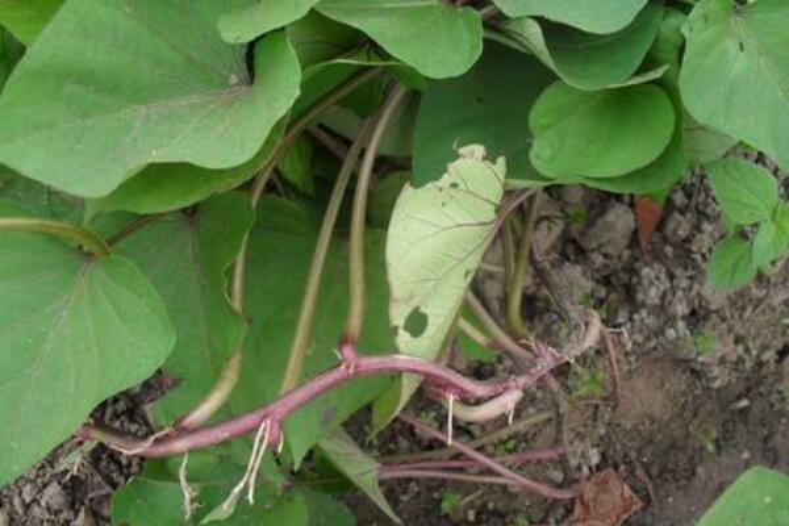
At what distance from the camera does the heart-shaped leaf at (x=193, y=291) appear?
It's about 77.2 cm away.

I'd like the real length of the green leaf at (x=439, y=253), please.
About 10.4 cm, I think.

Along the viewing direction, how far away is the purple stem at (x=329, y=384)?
72.0 cm, roughly.

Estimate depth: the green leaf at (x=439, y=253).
I'd estimate 73.5 cm.

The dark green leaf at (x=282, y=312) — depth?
81.2 cm, roughly.

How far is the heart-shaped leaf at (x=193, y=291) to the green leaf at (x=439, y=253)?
Roughly 10.5 cm.

